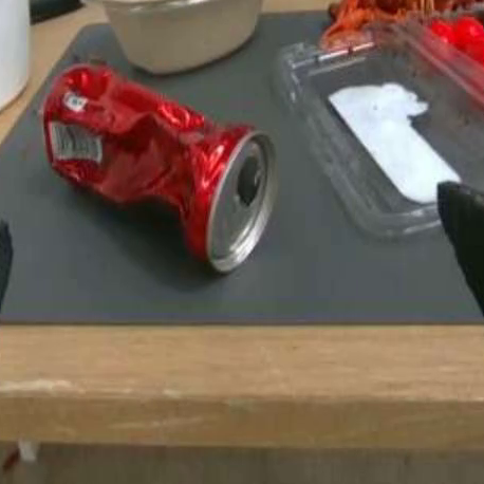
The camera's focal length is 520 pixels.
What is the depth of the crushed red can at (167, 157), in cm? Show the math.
Actual size: about 13.2 cm
Edges: (51, 87), (267, 218)
Size in the image = sqrt((267 - 51)^2 + (218 - 87)^2) = 253 px
Distance = focal length * actual size / size in the image = 520 * 13.2 / 253 = 27.1 cm
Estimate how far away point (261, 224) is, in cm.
24.7
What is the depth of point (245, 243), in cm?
24.3
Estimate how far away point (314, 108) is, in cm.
35.2
